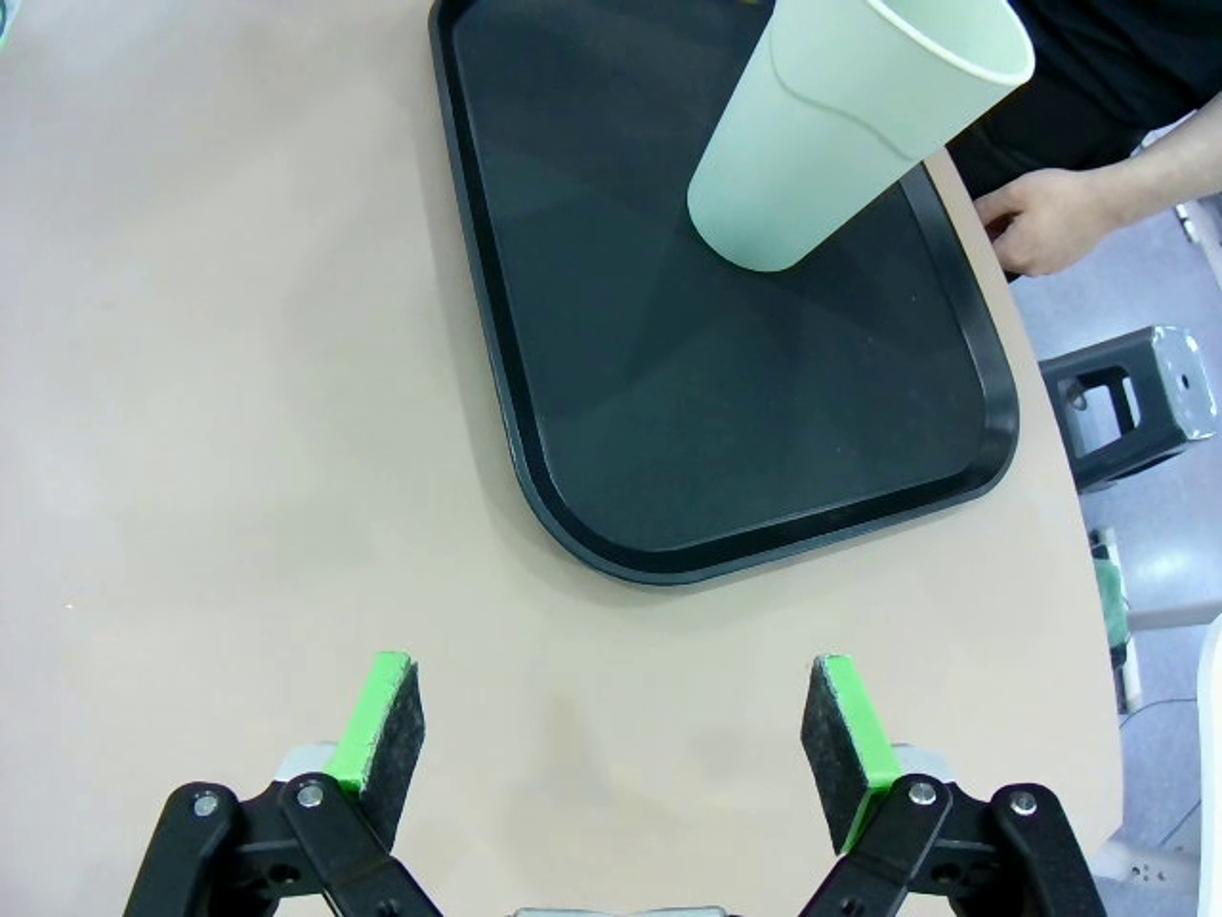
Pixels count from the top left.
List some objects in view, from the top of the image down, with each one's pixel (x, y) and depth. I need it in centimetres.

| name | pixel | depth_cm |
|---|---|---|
| light green cup | [833, 102] | 19.9 |
| gray plastic stool | [1156, 381] | 109.9 |
| black tray | [674, 411] | 29.0 |

